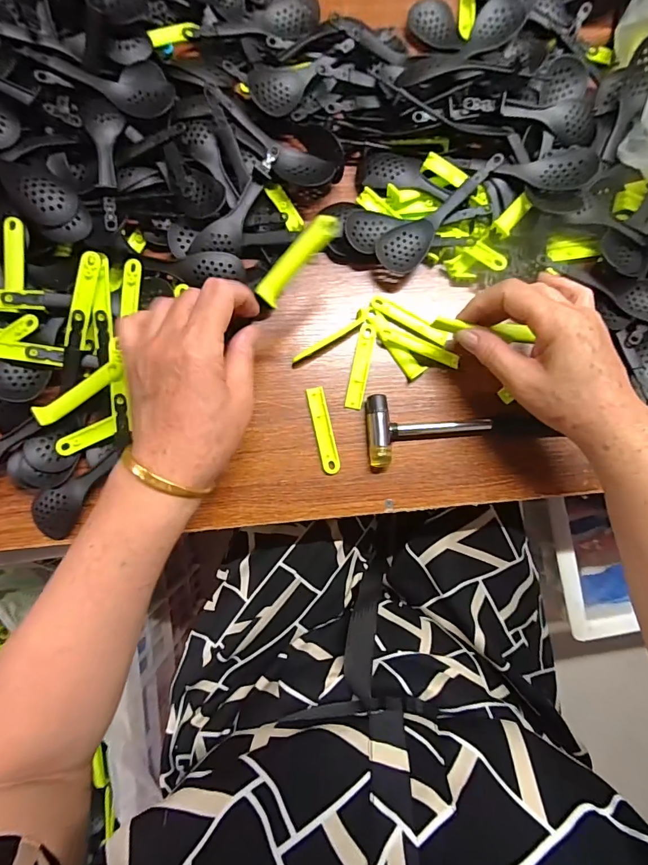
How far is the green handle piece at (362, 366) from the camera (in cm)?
37.9
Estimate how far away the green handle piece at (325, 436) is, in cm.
37.3
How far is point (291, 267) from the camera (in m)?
0.314
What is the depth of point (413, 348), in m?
0.380
